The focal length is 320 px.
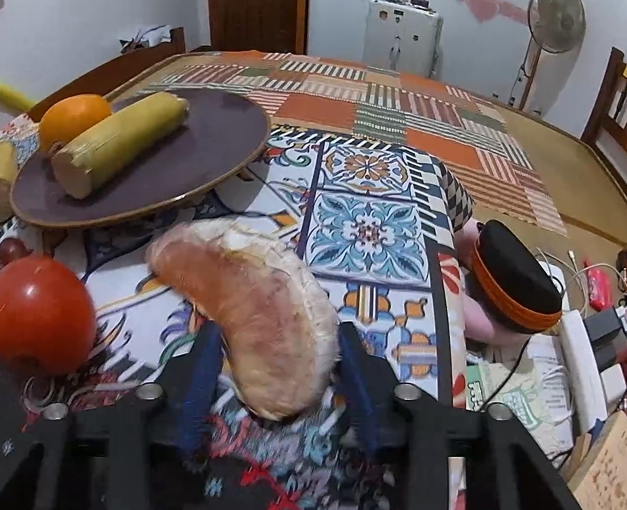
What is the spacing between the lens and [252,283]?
0.398 feet

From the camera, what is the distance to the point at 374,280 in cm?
15.4

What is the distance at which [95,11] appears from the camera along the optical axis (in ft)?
3.46

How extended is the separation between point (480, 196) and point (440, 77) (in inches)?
63.82

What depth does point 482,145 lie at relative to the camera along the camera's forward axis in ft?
2.37

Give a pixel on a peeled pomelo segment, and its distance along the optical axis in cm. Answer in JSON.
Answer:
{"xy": [253, 309], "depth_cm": 11.8}

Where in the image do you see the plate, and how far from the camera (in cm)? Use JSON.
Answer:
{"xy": [201, 158], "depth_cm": 19.3}

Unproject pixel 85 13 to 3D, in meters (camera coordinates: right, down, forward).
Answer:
(-1.138, -1.290, 0.995)

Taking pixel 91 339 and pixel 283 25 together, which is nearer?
pixel 91 339

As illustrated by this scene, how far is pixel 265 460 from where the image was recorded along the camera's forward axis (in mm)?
95

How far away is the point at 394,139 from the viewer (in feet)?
2.16

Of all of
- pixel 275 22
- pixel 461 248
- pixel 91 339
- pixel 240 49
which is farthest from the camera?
pixel 240 49

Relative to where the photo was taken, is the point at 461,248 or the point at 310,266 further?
the point at 461,248

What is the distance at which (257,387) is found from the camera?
10.5 cm

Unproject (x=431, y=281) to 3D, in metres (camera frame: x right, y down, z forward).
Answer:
(0.060, 0.013, 0.155)

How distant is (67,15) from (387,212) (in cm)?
182.7

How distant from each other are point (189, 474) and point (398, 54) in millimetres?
1772

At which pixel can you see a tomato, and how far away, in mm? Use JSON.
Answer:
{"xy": [38, 314], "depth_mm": 77}

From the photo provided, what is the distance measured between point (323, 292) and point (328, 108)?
0.73 meters

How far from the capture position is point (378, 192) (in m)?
0.20
